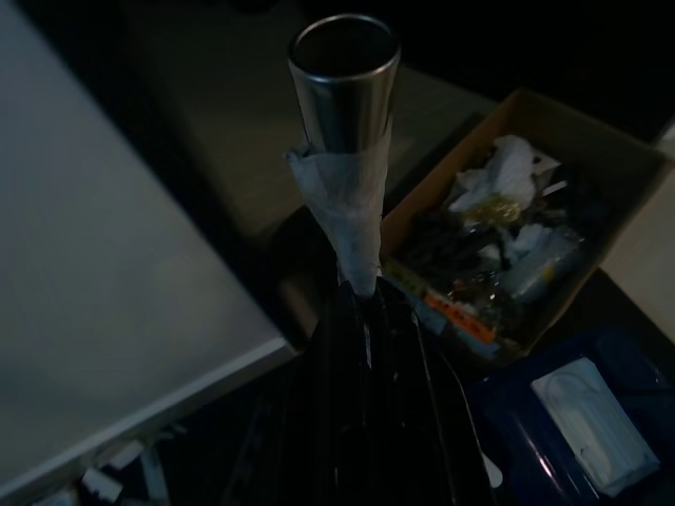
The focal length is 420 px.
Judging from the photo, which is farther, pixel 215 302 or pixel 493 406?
pixel 493 406

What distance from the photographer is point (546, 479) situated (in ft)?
2.078

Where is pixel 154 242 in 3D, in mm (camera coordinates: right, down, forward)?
(-174, -11, 397)

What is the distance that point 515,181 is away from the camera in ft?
2.368

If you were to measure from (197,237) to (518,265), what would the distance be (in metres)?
0.517

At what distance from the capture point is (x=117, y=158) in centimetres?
31.2

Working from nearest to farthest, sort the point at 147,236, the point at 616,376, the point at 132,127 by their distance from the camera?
the point at 132,127 → the point at 147,236 → the point at 616,376

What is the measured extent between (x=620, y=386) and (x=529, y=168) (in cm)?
38.5

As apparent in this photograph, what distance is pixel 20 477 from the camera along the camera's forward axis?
630 millimetres

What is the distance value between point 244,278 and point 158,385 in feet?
0.848

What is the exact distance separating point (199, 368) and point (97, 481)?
0.275 meters

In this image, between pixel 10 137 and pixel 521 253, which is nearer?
pixel 10 137

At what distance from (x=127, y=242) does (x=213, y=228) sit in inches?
3.04

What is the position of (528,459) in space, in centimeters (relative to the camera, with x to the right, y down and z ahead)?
(29.4, 31.6, 64.9)

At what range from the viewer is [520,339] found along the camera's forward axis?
0.640 meters

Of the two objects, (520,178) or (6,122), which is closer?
(6,122)

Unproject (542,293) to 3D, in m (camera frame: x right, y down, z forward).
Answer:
(0.324, 0.061, 0.669)

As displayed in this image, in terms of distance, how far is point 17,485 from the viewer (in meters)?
0.633

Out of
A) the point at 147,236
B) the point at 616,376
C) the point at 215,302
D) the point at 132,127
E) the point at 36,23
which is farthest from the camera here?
the point at 616,376

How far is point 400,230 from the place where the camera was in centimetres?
74.9

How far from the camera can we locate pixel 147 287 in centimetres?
44.0

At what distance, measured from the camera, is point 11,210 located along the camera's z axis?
300 millimetres

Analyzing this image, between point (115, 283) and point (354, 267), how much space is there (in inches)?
15.53
